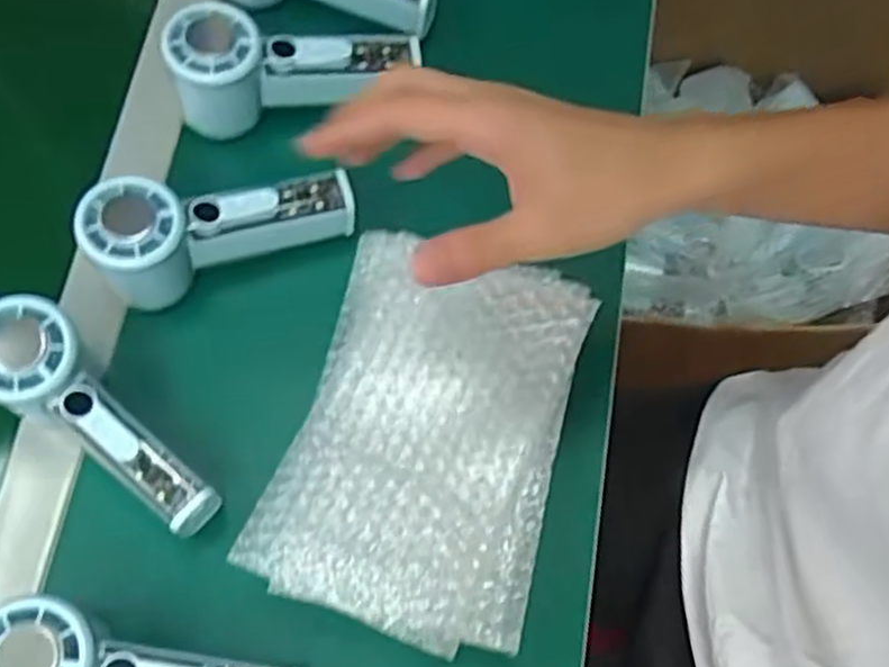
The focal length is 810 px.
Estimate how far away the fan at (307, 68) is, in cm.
50.9
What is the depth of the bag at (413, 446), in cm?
44.7
